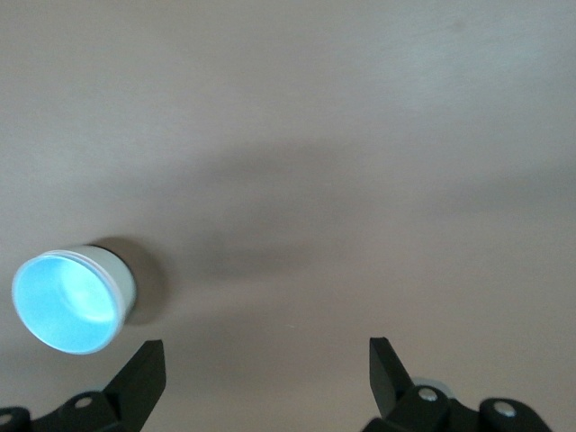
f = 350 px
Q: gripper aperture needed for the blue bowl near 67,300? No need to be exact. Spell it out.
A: twelve centimetres
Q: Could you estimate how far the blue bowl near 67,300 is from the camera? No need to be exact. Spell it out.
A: forty centimetres
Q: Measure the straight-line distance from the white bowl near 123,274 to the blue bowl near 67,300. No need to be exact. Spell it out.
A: seven centimetres
